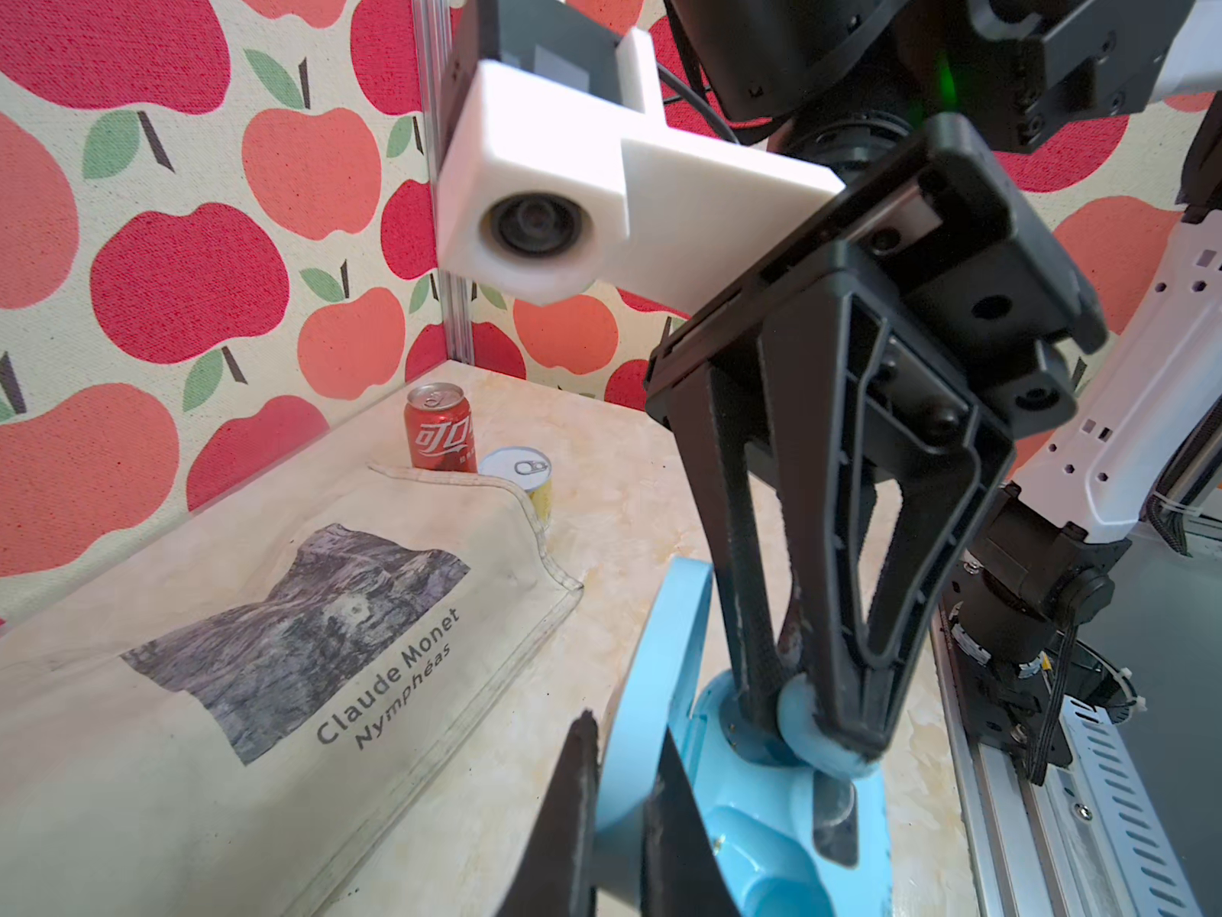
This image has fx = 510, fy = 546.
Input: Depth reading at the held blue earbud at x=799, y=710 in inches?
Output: Roughly 3.5 inches.
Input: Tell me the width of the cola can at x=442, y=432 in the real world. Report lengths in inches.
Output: Looks like 2.5 inches.
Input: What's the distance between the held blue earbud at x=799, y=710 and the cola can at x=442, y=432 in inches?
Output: About 18.4 inches, straight-line.
